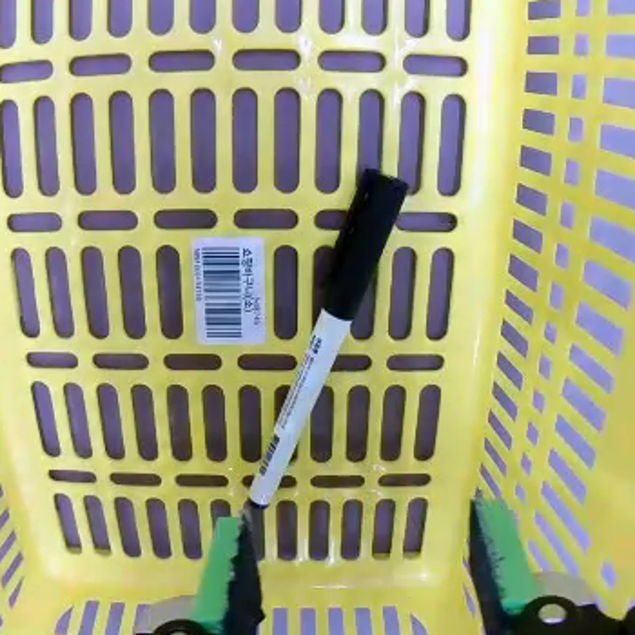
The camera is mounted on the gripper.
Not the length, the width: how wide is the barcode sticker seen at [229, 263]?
About 1.0 in.
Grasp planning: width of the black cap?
About 0.6 in.
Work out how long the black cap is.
About 1.9 in.
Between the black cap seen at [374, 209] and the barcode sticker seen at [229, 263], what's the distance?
About 2.1 in.
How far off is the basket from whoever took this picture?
About 9.0 in.
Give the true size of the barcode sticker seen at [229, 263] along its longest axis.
About 1.5 in.
